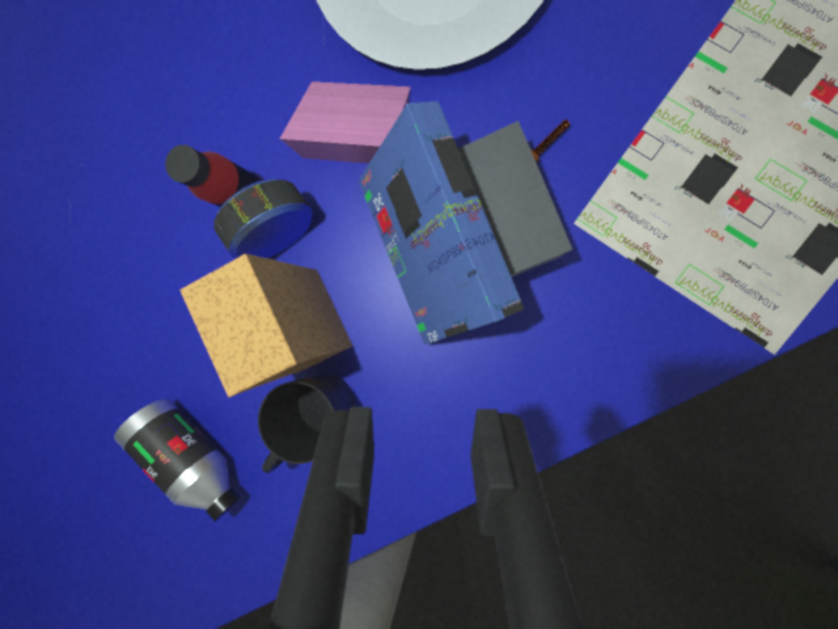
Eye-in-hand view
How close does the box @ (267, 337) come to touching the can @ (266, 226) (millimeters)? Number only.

29

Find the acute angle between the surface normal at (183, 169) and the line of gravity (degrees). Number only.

0

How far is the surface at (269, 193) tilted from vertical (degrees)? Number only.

49

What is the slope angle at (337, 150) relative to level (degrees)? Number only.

90

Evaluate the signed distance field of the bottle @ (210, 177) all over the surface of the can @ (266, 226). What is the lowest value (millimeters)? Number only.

10

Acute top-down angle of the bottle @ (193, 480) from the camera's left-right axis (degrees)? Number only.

43

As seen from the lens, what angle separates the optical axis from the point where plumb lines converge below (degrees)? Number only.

8

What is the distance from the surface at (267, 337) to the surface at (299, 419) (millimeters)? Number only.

153

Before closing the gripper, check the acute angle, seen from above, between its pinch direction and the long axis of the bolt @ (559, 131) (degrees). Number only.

45

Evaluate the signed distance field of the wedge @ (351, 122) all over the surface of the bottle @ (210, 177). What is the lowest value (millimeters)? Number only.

46

